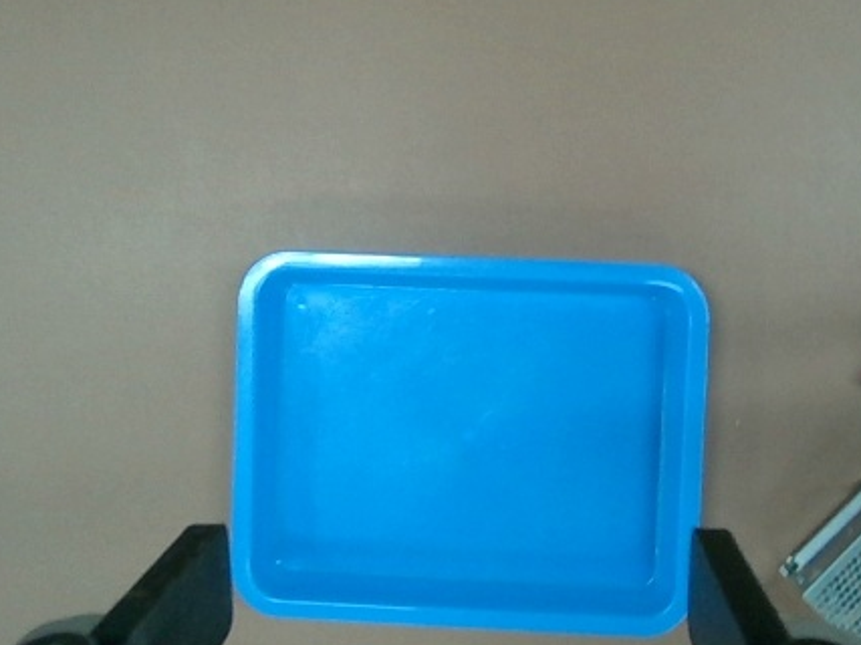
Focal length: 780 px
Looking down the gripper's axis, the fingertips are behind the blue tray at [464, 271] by 39 cm.
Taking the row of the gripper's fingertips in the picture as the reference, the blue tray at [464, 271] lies above it.
